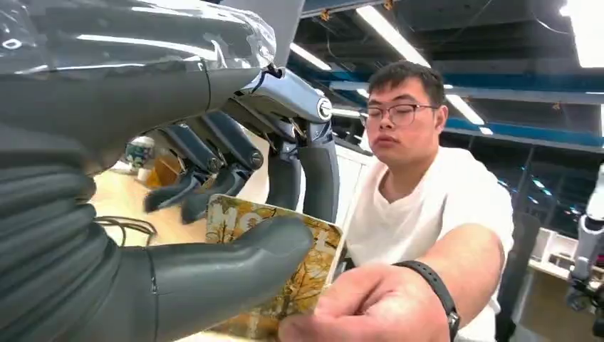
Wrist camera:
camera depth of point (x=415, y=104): 0.56 m
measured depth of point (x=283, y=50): 0.47 m
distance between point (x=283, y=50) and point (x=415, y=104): 0.26 m
